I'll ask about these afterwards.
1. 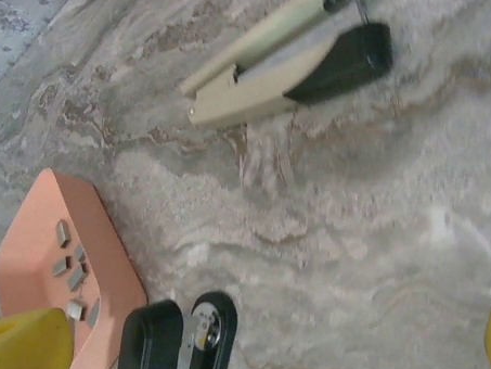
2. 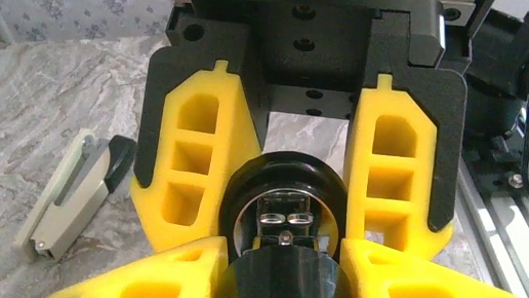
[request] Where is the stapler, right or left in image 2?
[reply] left
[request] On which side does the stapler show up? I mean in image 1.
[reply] right
